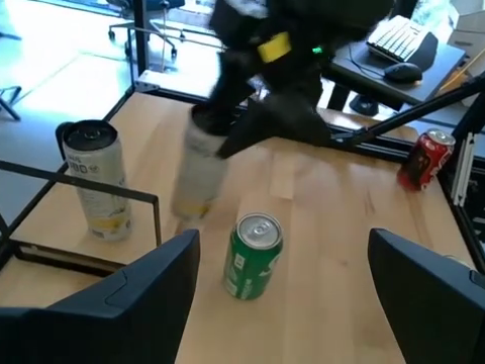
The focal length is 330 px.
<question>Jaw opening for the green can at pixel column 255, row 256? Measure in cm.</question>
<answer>5.9 cm</answer>
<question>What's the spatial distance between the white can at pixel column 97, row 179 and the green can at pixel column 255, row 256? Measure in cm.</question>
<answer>19.0 cm</answer>
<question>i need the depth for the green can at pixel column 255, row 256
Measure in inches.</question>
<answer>14.7 in</answer>
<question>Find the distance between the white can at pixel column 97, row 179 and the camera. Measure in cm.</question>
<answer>34.2 cm</answer>
